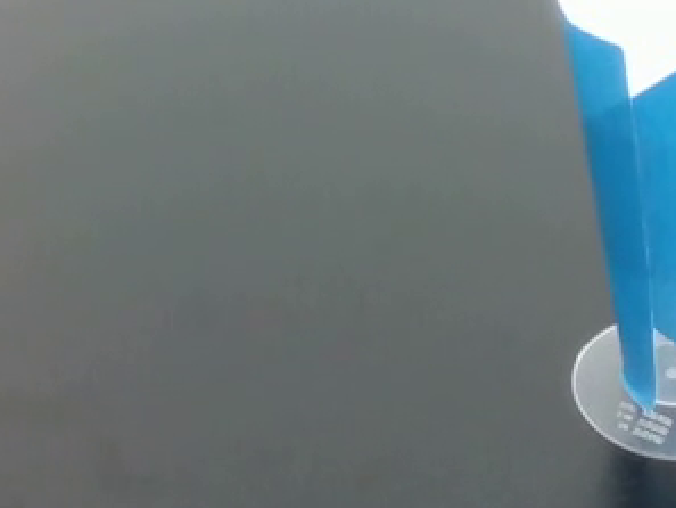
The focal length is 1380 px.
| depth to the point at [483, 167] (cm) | 48.6 |
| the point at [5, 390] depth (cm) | 42.1 |
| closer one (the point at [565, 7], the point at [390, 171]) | point at [565, 7] |
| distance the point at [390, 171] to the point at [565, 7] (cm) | 19.0 |
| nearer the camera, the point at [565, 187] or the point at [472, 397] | point at [472, 397] |
